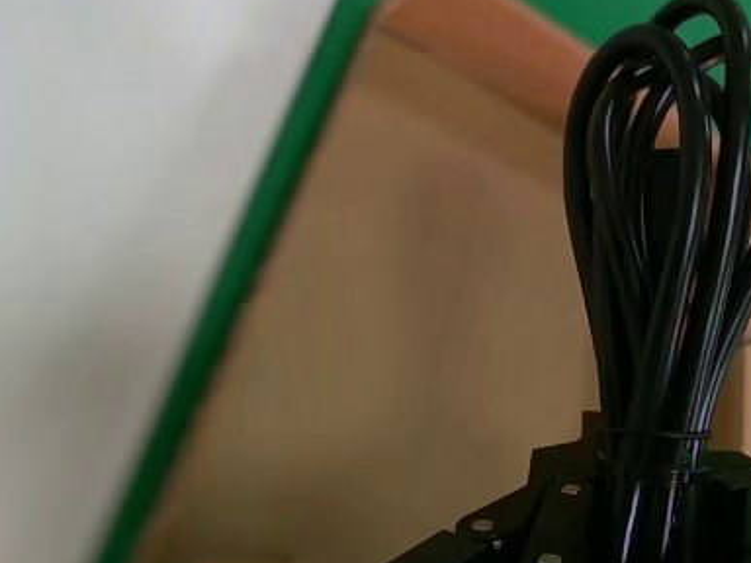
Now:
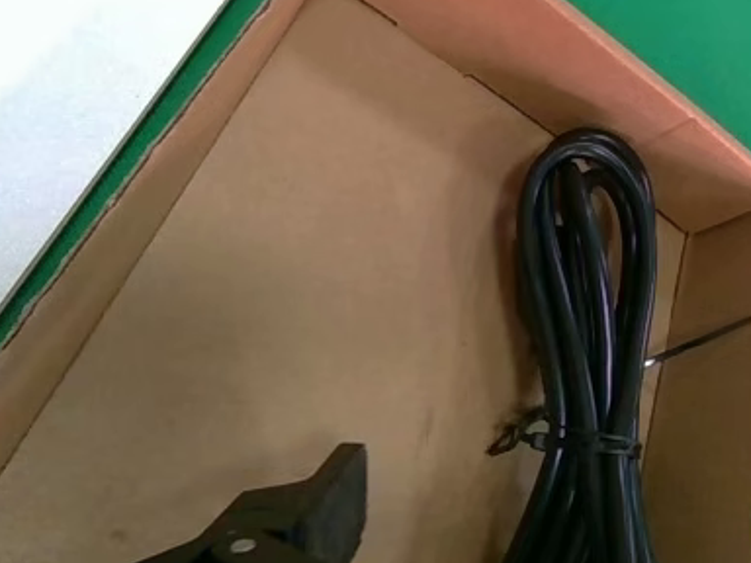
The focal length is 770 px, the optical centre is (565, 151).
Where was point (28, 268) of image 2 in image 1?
[220, 256]
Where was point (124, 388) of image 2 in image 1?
[288, 333]
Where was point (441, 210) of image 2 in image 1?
[477, 192]
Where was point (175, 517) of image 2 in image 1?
[332, 417]
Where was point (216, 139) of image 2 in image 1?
[320, 155]
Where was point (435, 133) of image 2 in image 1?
[467, 135]
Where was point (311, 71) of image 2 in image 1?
[375, 97]
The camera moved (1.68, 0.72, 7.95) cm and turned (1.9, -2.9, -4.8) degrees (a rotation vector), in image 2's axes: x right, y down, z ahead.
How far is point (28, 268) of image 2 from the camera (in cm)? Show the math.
Match in image 1: (220, 256)
Lens distortion: too large to triangulate
Depth ≈ 16.2 cm
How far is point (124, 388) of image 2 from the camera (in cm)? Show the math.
Match in image 1: (288, 333)
Lens distortion: small
Corrected for the turn = (288, 333) rotated by (-1.9, 2.9, 4.8) degrees = (314, 335)
Disparity in x = 314 - 124 = 190 px
Pixels from centre = 314 - 565 = -251 px
Depth = (focal length * move right - pixels from centre * move ahead) / disparity = (770 * 1.68 - (-251) * 7.95) / 190 = (1293.6 - (-1995.45)) / 190 = 3289.05 / 190 = 17.3 cm
